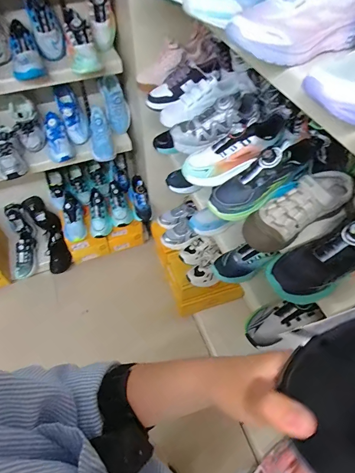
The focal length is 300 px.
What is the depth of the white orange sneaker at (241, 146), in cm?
68.8
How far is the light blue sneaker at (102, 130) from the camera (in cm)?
124.3
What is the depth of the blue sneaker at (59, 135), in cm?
120.3
